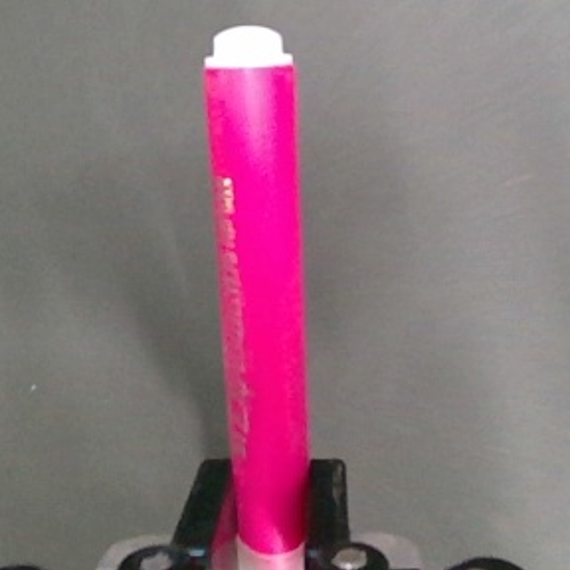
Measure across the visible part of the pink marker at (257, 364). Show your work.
Real size ≈ 1.5 cm
Opposite edges: (223, 367), (302, 362)
Size in the image = √((302 − 223)² + (367 − 362)²) = 79 px
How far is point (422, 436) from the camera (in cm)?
18.5
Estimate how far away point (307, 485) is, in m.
0.15
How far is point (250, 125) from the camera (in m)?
0.12
